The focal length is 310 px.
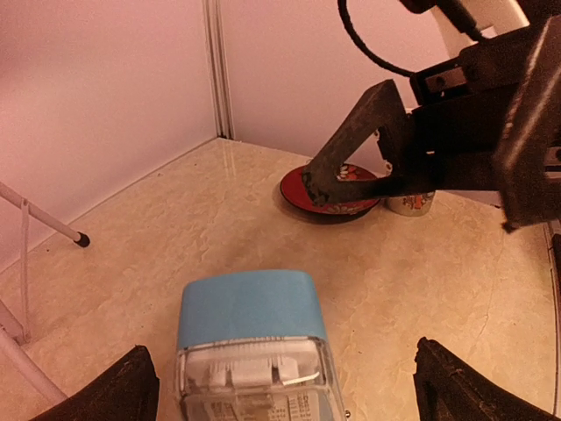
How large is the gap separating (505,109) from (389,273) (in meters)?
0.271

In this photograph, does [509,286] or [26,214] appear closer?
[26,214]

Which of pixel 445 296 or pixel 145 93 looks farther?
pixel 145 93

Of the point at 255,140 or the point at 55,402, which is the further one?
the point at 255,140

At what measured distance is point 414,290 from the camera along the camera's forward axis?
317mm

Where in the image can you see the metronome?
(251,329)

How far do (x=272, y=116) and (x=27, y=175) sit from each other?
52.2 centimetres

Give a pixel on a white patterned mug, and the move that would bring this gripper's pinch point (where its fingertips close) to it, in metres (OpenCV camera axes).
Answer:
[410,203], offset (0.183, -0.061, 0.323)

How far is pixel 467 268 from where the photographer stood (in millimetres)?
334

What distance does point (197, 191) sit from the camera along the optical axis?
517 mm

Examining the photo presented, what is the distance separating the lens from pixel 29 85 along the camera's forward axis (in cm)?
34.3

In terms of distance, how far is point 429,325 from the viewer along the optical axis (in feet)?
0.905

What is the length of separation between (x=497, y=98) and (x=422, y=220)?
345 millimetres

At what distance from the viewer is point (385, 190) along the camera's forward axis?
148mm

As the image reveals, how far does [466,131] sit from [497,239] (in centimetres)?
34.4

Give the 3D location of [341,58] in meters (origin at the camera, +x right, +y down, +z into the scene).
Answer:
(0.113, -0.287, 0.528)

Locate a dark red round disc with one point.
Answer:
[294, 187]

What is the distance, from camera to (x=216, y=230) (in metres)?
0.426

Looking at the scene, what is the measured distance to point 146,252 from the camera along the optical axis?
1.281ft

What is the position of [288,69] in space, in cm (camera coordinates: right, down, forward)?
(1.5, -29.4, 60.1)
